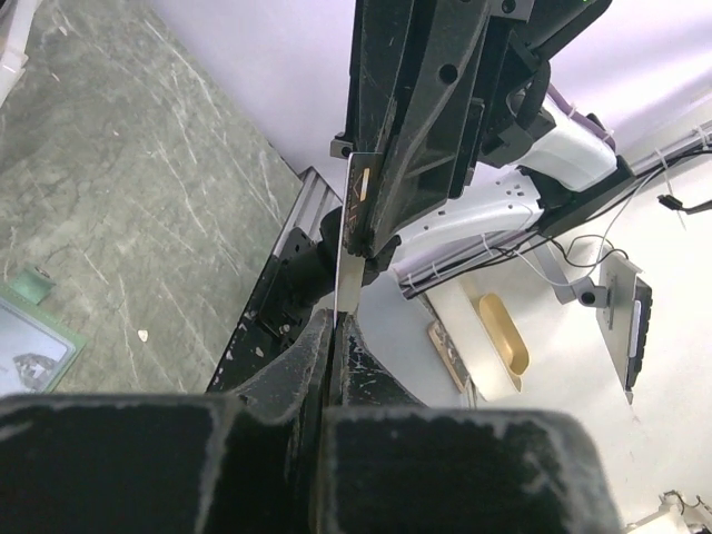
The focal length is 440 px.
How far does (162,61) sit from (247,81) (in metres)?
0.17

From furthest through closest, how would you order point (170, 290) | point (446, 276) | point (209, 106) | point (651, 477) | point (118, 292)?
1. point (651, 477)
2. point (446, 276)
3. point (209, 106)
4. point (170, 290)
5. point (118, 292)

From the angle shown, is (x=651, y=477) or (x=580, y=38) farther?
(x=651, y=477)

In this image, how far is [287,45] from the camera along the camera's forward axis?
665 millimetres

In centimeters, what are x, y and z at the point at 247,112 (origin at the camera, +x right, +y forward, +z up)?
(-17.5, 70.6, 25.5)

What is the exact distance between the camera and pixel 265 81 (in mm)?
700

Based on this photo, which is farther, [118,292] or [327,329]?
[118,292]

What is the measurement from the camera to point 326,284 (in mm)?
522

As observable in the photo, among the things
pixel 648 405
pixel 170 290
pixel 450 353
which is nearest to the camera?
pixel 170 290

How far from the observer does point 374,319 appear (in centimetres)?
71.7

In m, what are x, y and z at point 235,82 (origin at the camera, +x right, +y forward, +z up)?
(-0.194, 0.703, 0.303)

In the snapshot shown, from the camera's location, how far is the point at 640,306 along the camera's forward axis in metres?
0.59

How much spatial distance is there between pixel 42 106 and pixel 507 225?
489 mm

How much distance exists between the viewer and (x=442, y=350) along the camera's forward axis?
0.88m

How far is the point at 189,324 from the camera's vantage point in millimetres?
403

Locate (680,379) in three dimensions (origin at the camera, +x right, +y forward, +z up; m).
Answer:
(0.967, 1.281, -0.327)

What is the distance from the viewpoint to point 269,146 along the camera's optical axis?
2.277ft

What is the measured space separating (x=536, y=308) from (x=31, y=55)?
112.0cm

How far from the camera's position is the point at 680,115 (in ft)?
2.25

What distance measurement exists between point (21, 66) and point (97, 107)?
0.15 meters

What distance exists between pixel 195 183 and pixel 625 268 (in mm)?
622

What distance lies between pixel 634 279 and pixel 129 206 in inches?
25.01

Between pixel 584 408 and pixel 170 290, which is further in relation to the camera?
pixel 584 408
